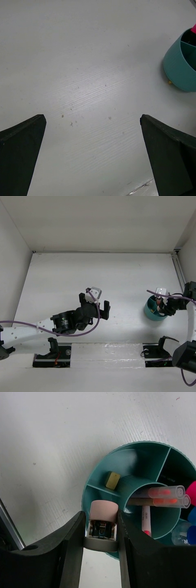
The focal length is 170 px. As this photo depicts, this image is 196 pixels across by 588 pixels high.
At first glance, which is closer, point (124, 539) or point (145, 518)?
point (124, 539)

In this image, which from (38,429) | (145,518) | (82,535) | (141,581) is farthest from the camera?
(38,429)

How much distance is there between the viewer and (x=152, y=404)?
0.28m

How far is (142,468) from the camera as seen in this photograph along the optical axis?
0.863 ft

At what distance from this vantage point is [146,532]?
0.591 feet

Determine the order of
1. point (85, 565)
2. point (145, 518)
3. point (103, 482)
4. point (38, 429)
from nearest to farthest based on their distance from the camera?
point (145, 518) → point (103, 482) → point (38, 429) → point (85, 565)

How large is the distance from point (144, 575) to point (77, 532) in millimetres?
59

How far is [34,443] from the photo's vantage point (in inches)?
10.91

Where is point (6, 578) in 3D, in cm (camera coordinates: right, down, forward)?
(-2.1, 2.0, 4.0)

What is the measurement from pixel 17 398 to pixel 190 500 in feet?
0.91

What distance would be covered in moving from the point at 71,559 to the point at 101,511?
0.172 ft

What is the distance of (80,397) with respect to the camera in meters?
0.27

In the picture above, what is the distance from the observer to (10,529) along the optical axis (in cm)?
29.5

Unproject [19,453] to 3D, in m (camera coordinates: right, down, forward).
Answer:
(-0.122, -0.057, 0.278)

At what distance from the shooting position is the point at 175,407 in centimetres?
28.0

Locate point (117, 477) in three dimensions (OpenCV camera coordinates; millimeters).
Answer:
(26, -17, 232)

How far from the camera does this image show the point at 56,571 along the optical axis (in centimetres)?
6.4

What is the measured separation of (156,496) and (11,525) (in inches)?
9.52

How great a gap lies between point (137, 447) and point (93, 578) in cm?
24.6

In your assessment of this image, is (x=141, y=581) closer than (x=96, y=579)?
Yes

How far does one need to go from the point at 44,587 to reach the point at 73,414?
0.863ft

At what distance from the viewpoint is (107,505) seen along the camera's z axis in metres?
0.14
